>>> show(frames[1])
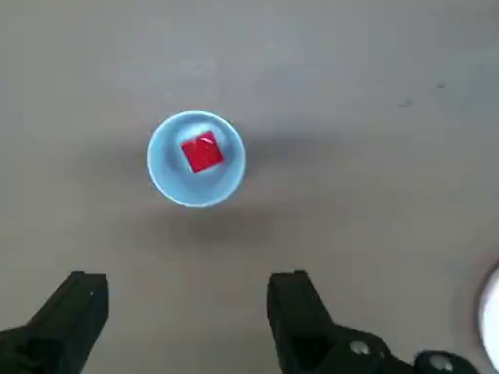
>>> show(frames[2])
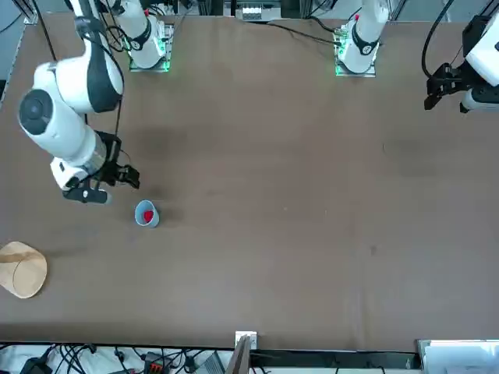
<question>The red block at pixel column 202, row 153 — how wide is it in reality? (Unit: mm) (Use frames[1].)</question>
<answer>31 millimetres</answer>
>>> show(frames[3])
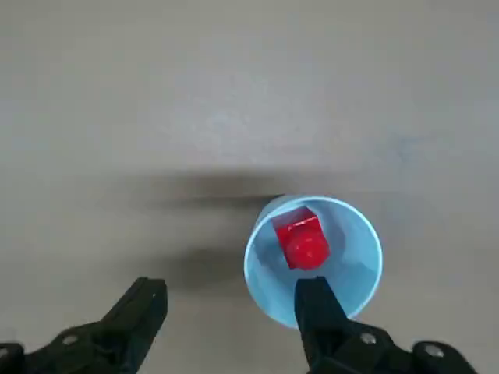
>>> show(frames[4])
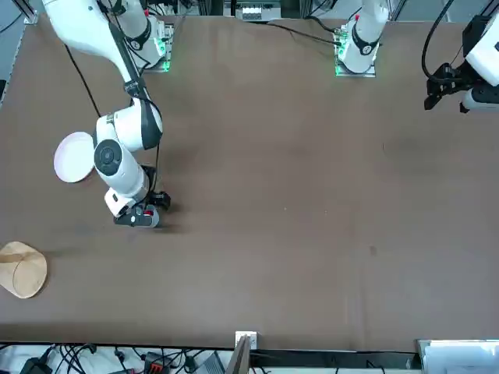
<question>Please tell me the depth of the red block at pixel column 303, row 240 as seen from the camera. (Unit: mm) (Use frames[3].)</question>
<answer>197 millimetres</answer>
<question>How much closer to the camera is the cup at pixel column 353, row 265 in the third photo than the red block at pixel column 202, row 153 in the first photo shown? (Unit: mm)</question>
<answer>147 millimetres</answer>
